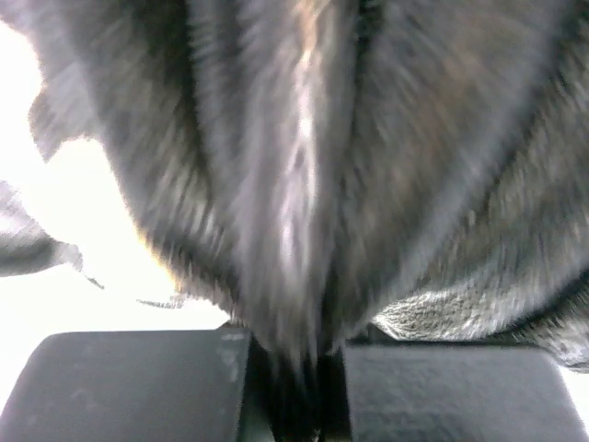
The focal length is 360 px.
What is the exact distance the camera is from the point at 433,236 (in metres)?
0.09

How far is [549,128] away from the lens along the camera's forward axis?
8.5cm

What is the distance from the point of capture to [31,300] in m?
0.20

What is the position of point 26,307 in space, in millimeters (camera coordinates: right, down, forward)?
(-156, 49, 203)

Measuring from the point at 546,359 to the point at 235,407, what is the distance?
0.094ft

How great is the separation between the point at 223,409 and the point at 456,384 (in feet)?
0.07

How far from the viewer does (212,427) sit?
30 millimetres

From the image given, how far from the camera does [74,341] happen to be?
34mm

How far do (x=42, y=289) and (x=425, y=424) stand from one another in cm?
23.7

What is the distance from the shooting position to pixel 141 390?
0.03 meters

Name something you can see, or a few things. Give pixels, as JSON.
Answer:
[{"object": "pillowcase", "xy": [304, 184]}]

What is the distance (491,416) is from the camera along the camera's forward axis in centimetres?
2.9

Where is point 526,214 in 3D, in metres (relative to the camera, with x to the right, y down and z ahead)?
(0.059, -0.002, 0.092)

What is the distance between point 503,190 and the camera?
90 mm
